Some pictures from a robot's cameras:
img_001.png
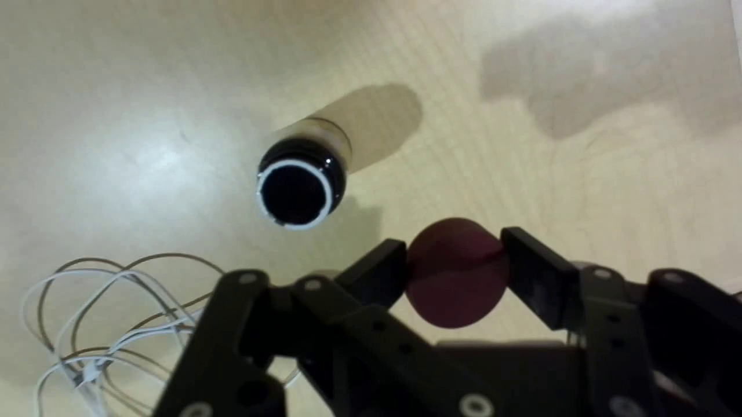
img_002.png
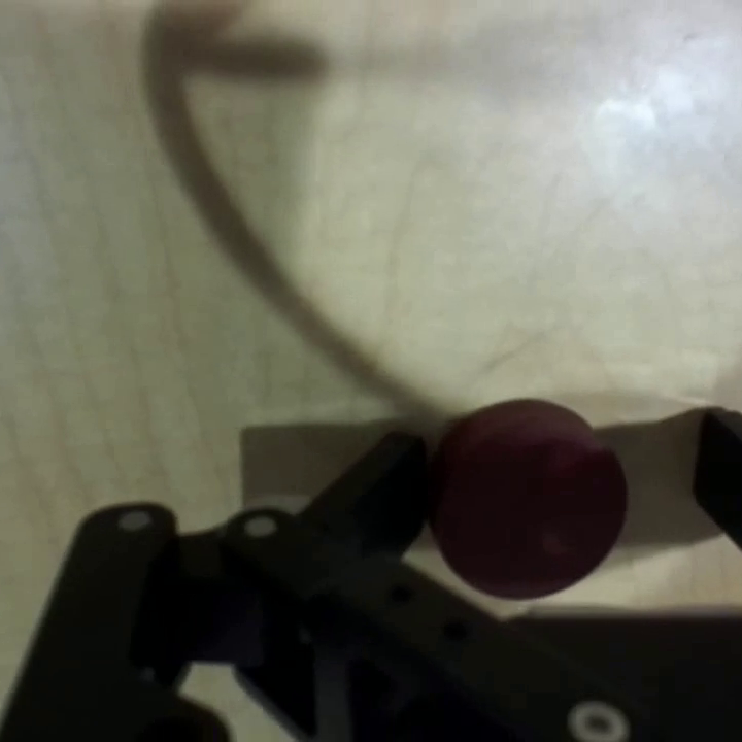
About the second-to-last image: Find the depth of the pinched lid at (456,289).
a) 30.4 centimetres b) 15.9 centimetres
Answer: b)
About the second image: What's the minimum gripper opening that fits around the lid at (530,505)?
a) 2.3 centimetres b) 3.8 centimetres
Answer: b)
